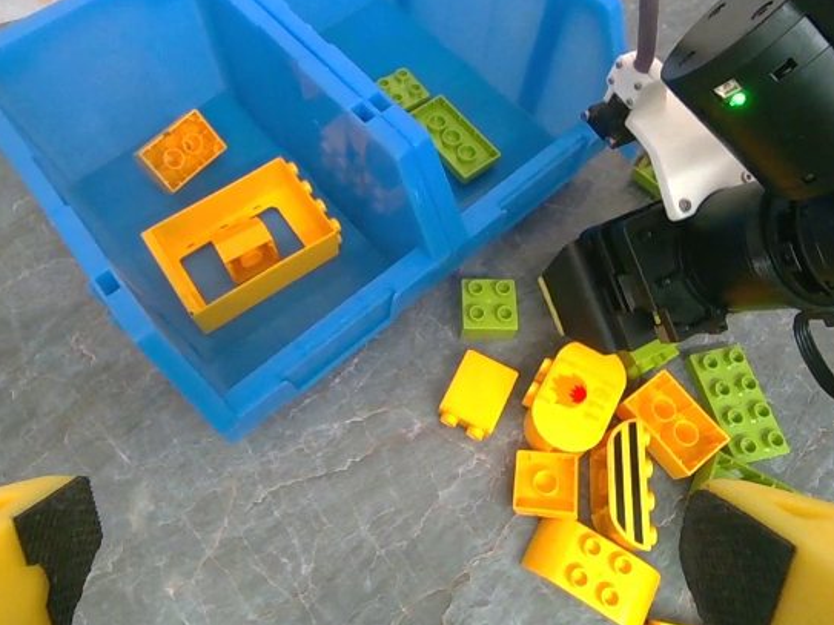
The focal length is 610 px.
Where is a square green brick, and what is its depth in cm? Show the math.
Position in the image: (490, 304)
Opposite edges: (489, 278), (489, 337)
Size in pixels = 337 − 278 = 59 px
True size ≈ 3.5 cm
Depth = focal length × true size / size in pixels = 610 × 3.5 / 59 = 36.2 cm
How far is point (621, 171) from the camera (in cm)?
41.5
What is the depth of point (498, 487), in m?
0.33
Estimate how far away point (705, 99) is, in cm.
18.9
